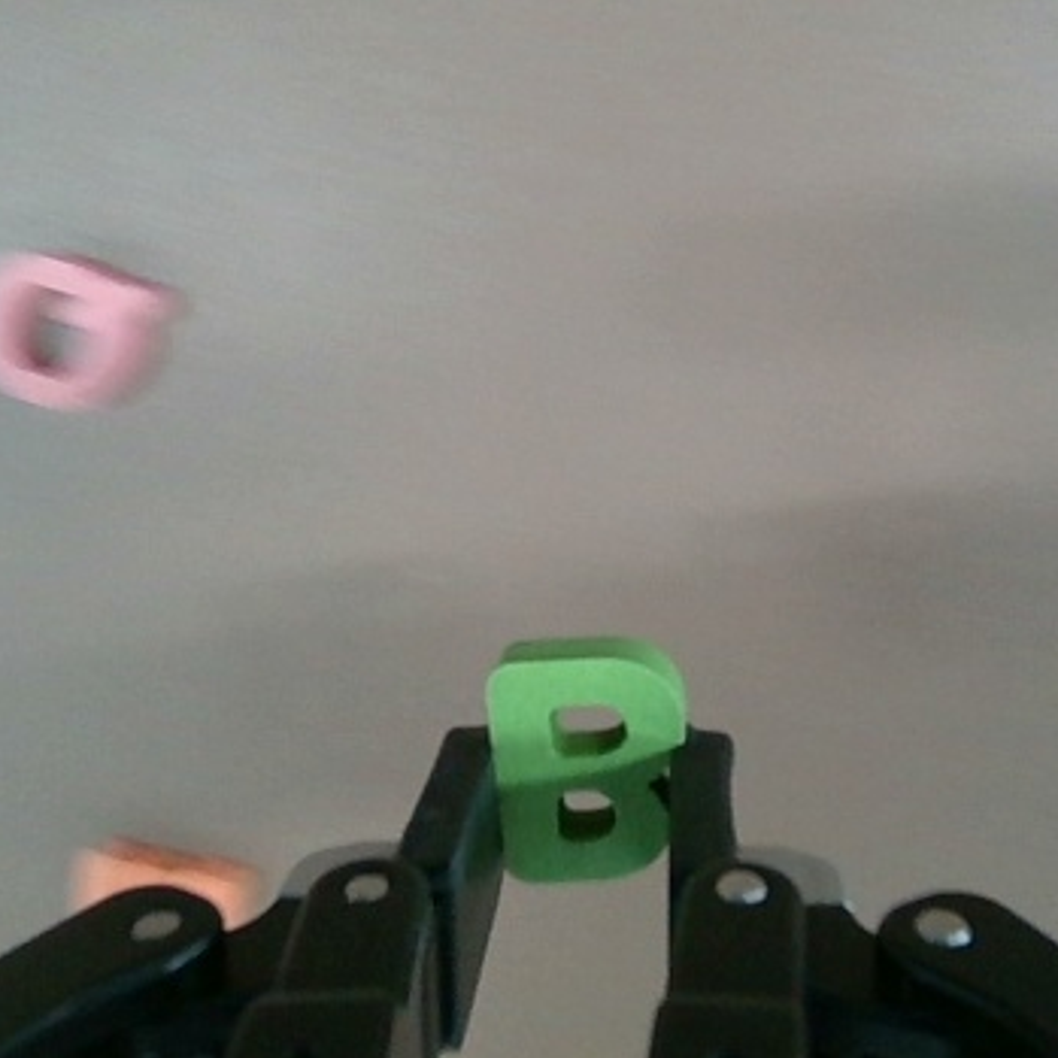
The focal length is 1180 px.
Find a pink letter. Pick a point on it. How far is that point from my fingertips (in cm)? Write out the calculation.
Where the fingertips would meet: at (581, 842), depth ~ 16.4 cm
Pink letter: at (22, 292), depth ~ 24.6 cm
Forward = object depth - fingertip depth = 24.6 - 16.4 = 8.2 cm
Right of the fingertips ~ -12.3 cm
Down from the fingertips ~ -8.4 cm
Straight-line distance = sqrt(forward**2 + right**2 + down**2) = sqrt(8.2**2 + (-12.3)**2 + (-8.4)**2) = 17.0 cm
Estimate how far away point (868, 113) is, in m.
0.244
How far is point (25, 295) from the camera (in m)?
0.247
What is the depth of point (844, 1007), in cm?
10.7
